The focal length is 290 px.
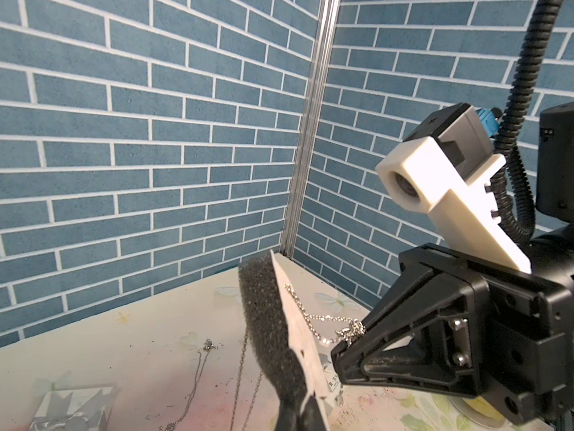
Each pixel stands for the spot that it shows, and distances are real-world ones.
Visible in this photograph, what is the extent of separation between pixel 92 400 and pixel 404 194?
43.9 cm

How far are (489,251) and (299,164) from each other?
71.0 centimetres

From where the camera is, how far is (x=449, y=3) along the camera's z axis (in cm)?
57.1

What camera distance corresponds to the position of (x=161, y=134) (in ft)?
1.803

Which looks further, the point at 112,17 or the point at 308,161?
the point at 308,161

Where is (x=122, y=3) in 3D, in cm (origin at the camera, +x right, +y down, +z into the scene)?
(-23.6, -28.4, 45.1)

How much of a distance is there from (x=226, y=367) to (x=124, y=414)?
151 millimetres

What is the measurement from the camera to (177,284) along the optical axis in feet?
2.238

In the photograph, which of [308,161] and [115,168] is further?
[308,161]

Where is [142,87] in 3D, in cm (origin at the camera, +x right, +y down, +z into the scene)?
(-23.5, -19.4, 50.2)

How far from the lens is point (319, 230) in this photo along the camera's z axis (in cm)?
84.9

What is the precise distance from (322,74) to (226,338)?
0.631 meters

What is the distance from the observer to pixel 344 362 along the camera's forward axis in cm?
15.1

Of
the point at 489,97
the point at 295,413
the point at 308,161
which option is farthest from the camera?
the point at 308,161

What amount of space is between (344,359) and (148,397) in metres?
0.391

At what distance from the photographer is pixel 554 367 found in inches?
4.85

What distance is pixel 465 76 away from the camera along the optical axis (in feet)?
1.854

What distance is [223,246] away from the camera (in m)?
0.751

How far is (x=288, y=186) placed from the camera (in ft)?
2.795

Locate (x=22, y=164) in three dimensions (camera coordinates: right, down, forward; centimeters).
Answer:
(-36.5, -6.5, 42.4)

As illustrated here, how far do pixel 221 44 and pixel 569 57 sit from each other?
1.944 ft

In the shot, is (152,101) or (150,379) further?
(152,101)

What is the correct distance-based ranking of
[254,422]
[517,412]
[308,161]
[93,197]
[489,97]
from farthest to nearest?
[308,161]
[489,97]
[93,197]
[254,422]
[517,412]
